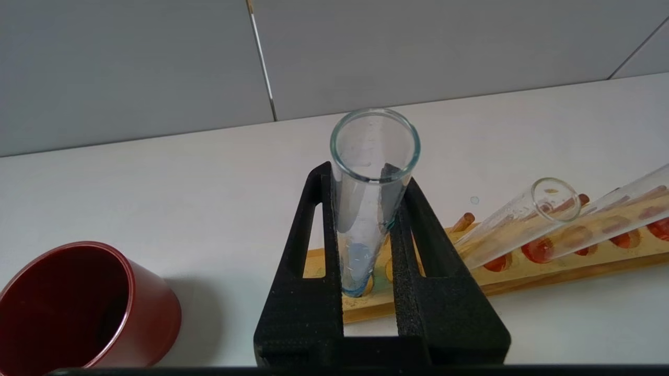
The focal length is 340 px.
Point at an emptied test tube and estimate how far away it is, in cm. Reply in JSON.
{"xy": [544, 207], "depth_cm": 13.1}
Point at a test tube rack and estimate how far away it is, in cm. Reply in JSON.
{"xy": [512, 273], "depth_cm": 21.2}
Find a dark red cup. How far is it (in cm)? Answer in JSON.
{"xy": [91, 309], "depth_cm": 26.1}
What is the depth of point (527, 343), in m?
0.270
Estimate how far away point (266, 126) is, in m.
0.384
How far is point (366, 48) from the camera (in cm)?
31.2
